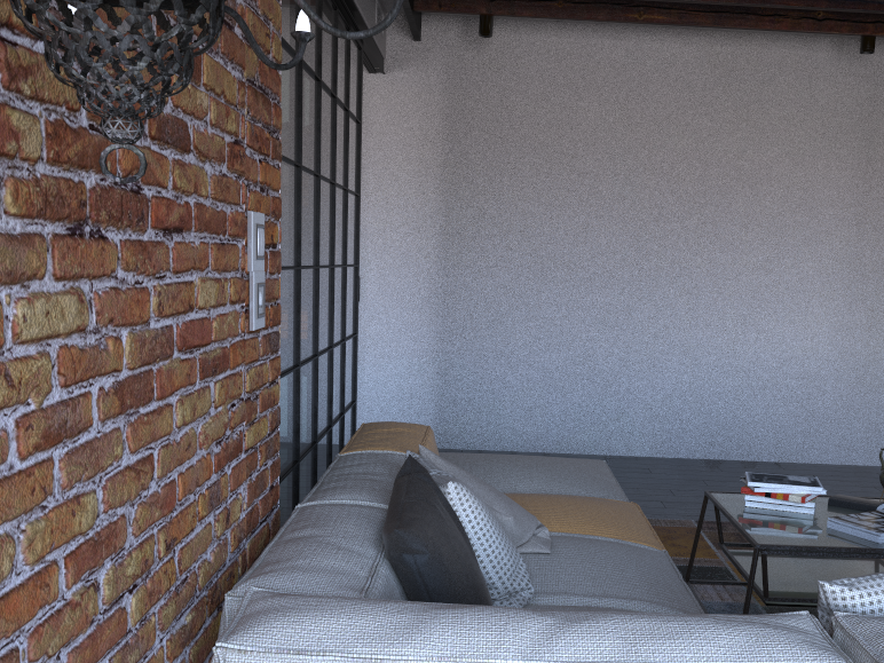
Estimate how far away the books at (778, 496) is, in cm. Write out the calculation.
Edge pixels: (740, 492), (814, 500)
Actual size ≈ 27.3 cm
Apparent size = sqrt((814 - 740)^2 + (500 - 492)^2) = 74 px
Focal length ≈ 1020 px
Distance from the camera = focal length * actual size / apparent size = 1020 * 27.3 / 74 = 376.3 cm
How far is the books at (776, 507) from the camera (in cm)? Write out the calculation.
Edge pixels: (745, 505), (815, 509)
Actual size ≈ 26.2 cm
Apparent size = sqrt((815 - 745)^2 + (509 - 505)^2) = 70 px
Distance from the camera = focal length * actual size / apparent size = 1020 * 26.2 / 70 = 381.8 cm
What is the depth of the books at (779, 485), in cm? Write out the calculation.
Edge pixels: (744, 483), (825, 488)
Actual size ≈ 29.9 cm
Apparent size = sqrt((825 - 744)^2 + (488 - 483)^2) = 81 px
Distance from the camera = focal length * actual size / apparent size = 1020 * 29.9 / 81 = 376.5 cm
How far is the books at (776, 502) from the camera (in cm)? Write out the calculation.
Edge pixels: (744, 499), (815, 504)
Actual size ≈ 26.3 cm
Apparent size = sqrt((815 - 744)^2 + (504 - 499)^2) = 71 px
Distance from the camera = focal length * actual size / apparent size = 1020 * 26.3 / 71 = 377.8 cm
